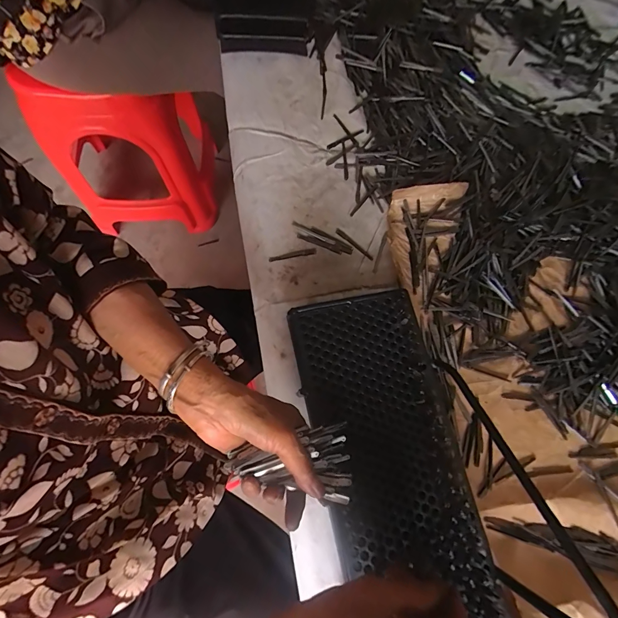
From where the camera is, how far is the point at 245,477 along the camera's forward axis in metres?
0.30

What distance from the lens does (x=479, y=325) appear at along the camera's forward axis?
0.47m

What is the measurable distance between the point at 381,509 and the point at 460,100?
0.63m

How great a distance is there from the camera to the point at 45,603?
1.111 feet

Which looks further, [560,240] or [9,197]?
[560,240]

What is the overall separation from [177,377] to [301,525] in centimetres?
24.0

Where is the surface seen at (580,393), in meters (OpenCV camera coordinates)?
(0.357, 0.112, 0.452)

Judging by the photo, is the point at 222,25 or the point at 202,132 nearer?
the point at 222,25

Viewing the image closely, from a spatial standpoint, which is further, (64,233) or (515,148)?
(515,148)

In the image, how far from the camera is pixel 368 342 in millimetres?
394

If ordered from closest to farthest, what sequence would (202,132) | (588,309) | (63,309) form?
(63,309) < (588,309) < (202,132)

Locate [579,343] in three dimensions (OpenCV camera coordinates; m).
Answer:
(0.371, 0.047, 0.470)

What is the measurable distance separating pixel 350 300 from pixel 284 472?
0.651 ft

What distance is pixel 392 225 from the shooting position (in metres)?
0.51

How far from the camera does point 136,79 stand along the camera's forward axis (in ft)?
2.27

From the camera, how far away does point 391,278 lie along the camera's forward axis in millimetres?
485

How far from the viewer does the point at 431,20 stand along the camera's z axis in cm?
63.3

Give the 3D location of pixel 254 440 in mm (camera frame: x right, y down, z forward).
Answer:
(-46, 111, 290)

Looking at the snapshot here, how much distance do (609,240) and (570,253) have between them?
2.32 inches

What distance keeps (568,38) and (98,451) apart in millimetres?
981

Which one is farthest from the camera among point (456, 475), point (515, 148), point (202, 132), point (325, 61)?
point (202, 132)

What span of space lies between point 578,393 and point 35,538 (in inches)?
23.90

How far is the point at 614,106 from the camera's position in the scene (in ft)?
1.96
